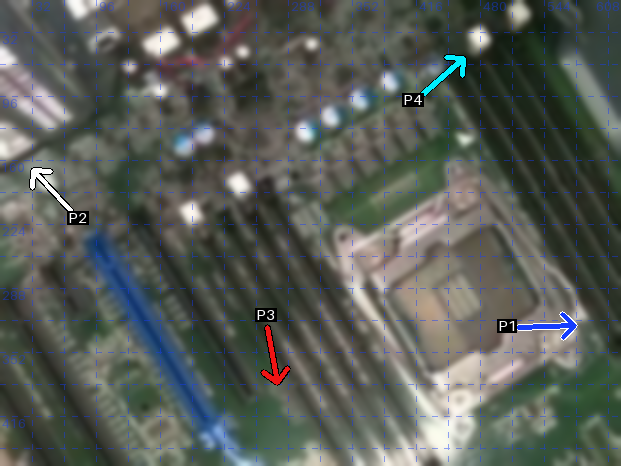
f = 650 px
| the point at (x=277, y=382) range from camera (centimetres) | 26.5 |
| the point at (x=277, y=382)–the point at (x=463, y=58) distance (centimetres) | 15.3 |
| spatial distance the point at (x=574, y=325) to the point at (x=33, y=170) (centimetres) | 23.6 |
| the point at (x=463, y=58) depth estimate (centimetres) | 27.1 |
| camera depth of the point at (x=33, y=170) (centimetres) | 26.5 |
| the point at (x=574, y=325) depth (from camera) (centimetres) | 27.8 |
